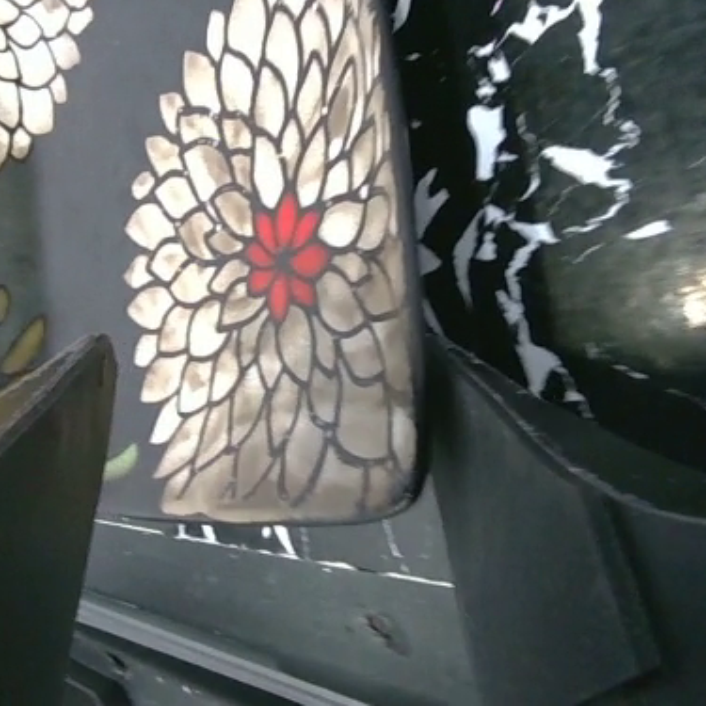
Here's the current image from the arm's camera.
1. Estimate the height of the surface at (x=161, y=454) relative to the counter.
1.6 centimetres
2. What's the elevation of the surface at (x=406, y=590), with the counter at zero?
0.0 centimetres
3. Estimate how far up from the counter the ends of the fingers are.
2.8 centimetres
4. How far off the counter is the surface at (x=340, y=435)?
1.9 centimetres
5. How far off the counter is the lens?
12.7 centimetres
